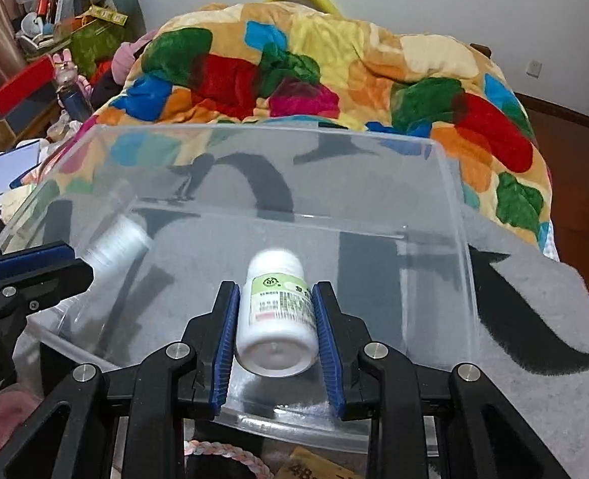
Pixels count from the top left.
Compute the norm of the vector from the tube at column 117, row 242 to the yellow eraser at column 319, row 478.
About 21.8 cm apart.
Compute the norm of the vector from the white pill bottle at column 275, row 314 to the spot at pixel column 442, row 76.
About 61.1 cm apart.
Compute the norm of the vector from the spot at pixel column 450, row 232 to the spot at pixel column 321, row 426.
About 11.5 cm apart.
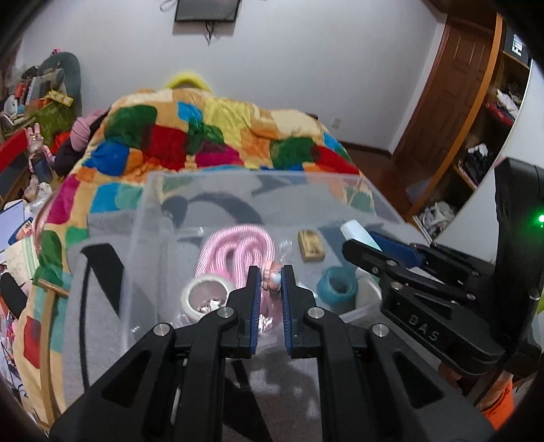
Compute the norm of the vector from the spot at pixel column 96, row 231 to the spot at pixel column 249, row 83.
About 145.5 cm apart.
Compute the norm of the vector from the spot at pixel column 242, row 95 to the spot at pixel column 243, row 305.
About 162.2 cm apart.
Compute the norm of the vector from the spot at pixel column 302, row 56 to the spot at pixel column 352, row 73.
About 48.3 cm apart.
